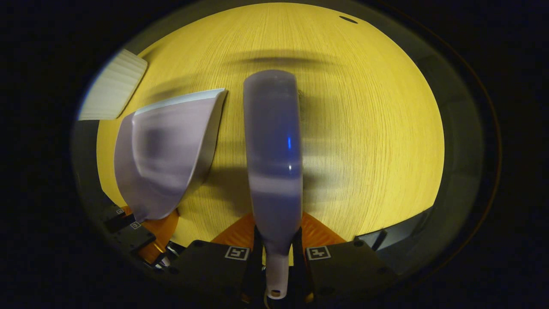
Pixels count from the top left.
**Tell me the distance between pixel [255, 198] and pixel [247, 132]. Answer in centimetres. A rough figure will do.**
5

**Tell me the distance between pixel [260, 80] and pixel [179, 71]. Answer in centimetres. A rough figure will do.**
15

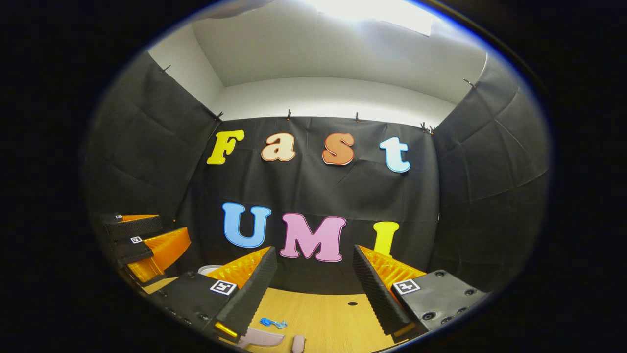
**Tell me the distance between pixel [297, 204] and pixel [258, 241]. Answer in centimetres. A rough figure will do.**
43

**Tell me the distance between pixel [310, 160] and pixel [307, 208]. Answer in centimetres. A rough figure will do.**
40

